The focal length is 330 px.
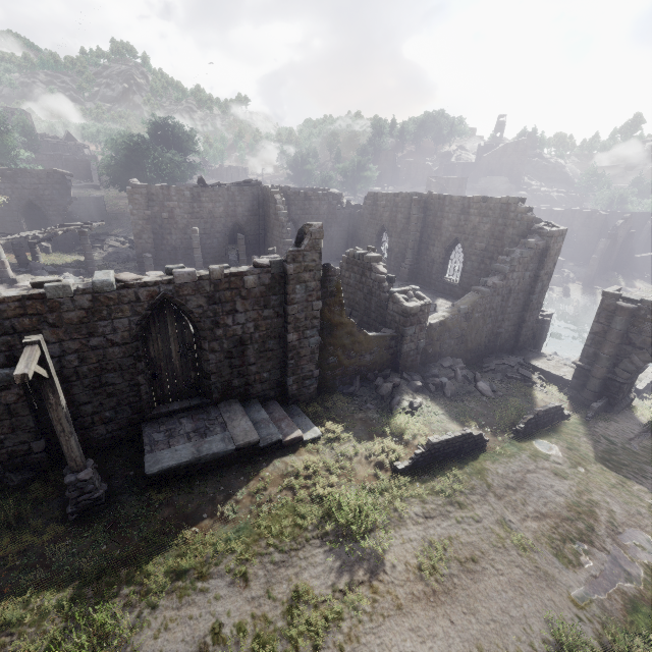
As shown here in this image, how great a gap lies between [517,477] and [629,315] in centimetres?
986

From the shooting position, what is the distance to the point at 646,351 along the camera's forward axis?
1416 cm

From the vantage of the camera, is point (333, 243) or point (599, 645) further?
point (333, 243)

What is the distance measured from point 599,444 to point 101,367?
1768 cm

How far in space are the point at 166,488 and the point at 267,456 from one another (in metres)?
2.94

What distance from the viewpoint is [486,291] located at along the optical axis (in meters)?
17.0

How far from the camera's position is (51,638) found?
5906 millimetres

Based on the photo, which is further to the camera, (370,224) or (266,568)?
(370,224)

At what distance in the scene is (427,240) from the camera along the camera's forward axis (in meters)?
25.5

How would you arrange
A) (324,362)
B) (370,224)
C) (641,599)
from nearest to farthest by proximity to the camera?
(641,599) < (324,362) < (370,224)

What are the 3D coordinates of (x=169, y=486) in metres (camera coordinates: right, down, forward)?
(-4.41, 4.53, 9.20)

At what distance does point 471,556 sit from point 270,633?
15.9ft

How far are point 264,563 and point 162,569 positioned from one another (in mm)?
2168

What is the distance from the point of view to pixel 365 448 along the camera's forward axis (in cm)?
1116

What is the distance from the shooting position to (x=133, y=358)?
9727 millimetres

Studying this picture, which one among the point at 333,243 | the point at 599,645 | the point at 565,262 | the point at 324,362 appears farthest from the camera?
the point at 565,262

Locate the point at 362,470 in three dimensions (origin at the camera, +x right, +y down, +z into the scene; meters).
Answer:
(1.14, 4.55, 10.28)

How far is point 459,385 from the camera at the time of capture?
15523mm

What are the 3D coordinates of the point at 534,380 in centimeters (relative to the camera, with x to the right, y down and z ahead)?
(1129, 295, 1767)

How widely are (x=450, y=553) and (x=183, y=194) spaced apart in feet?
91.7

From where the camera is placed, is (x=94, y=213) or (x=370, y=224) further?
(x=94, y=213)

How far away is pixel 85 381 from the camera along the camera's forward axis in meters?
9.34

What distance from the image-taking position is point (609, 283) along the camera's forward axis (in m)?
41.2
